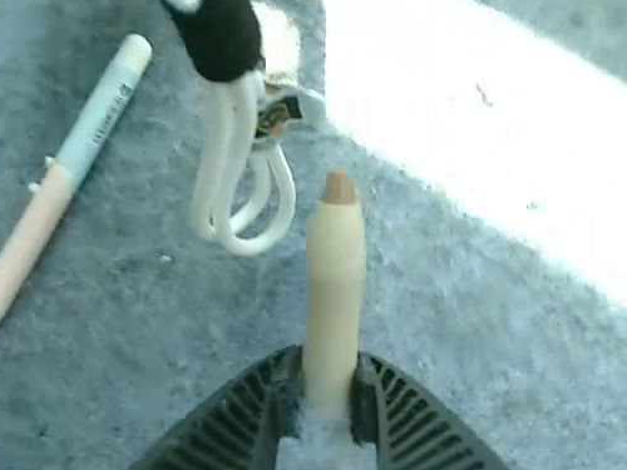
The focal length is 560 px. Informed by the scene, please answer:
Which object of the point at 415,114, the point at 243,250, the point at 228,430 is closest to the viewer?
the point at 228,430

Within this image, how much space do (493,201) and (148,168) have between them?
148 mm

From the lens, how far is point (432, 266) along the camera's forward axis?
233mm

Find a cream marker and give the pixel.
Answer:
(335, 271)

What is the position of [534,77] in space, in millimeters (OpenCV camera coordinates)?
(96, -69, 243)

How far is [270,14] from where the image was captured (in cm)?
25.5

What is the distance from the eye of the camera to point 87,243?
0.809ft

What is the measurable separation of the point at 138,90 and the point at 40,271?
0.284 feet

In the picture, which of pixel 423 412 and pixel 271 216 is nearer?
pixel 423 412

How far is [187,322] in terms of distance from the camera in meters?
0.238

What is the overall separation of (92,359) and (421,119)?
17.0 centimetres

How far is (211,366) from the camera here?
0.234 meters

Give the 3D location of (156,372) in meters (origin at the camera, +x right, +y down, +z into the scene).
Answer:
(-0.064, 0.056, 0.235)

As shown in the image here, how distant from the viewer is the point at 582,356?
0.223 metres

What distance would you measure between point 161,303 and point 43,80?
11.0 centimetres

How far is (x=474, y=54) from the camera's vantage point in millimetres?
246

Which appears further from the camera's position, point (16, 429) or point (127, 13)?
point (127, 13)

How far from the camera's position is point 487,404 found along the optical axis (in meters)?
0.223
